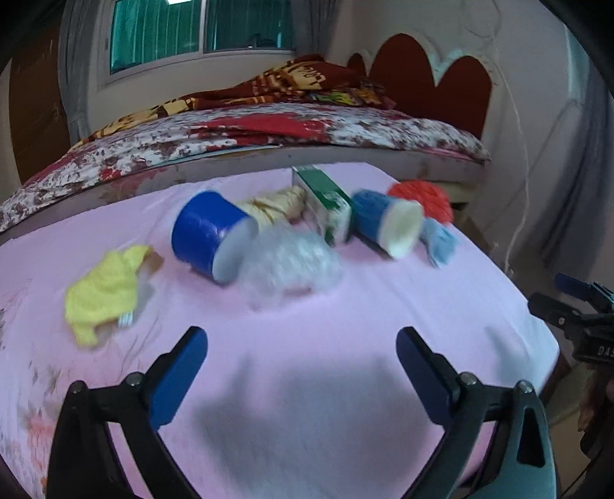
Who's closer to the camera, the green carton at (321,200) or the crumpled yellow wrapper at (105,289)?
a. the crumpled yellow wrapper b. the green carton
a
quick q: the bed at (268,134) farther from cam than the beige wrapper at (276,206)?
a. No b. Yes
b
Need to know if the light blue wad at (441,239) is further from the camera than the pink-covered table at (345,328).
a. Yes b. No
a
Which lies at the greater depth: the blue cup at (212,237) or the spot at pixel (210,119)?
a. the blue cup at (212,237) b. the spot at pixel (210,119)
b
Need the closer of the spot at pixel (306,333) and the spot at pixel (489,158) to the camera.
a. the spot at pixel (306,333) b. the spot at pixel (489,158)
a
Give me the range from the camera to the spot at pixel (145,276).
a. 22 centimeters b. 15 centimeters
a
